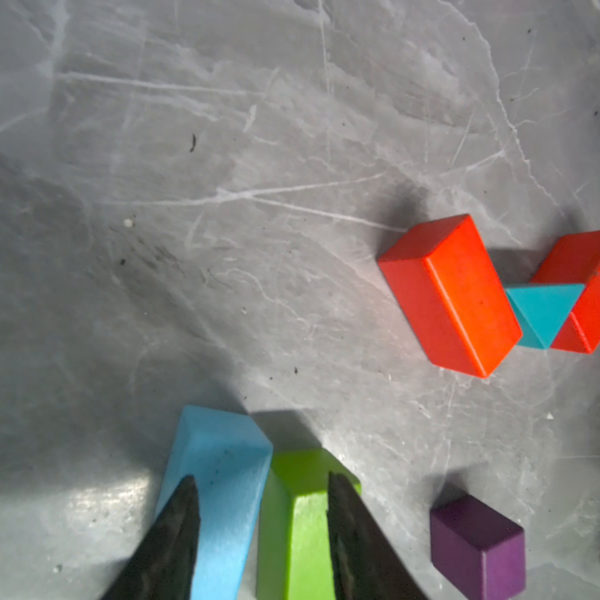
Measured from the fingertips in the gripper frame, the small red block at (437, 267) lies 63 mm to the right, 40 mm up and 60 mm forward.
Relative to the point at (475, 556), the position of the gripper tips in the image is higher.
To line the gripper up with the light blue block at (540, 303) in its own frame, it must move 19 mm up.
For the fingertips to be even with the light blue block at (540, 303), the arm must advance 73 mm.
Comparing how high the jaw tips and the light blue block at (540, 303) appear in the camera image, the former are lower.
